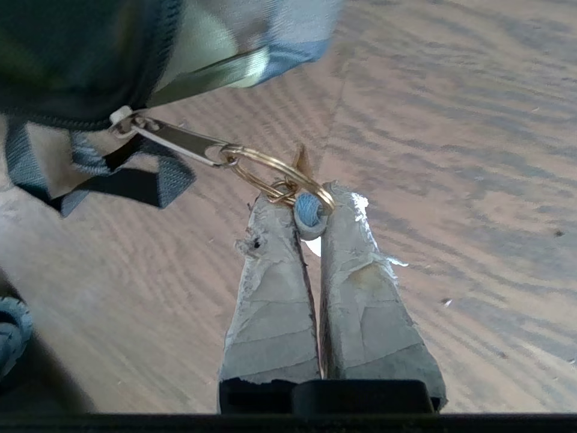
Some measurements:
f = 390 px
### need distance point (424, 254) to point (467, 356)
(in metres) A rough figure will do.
It comes to 0.08 m.

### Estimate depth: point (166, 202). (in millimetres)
The depth is 305 mm.

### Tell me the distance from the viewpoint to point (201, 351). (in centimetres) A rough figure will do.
About 36 cm from the camera.

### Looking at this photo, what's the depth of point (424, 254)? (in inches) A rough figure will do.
It's 10 in away.

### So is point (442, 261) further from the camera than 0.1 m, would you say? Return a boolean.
true

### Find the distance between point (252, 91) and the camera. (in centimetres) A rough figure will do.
Point (252, 91) sits about 25 cm away.

